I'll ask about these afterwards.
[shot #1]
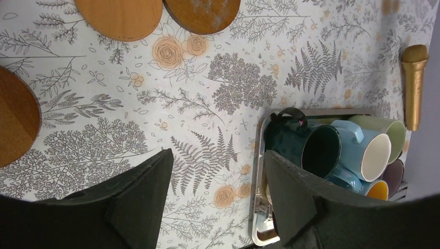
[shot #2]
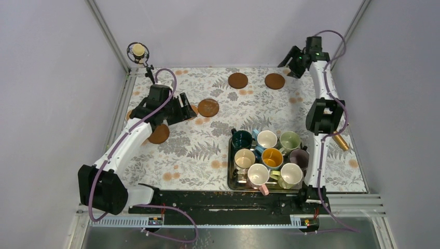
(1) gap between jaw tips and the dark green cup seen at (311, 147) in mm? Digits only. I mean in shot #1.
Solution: 282
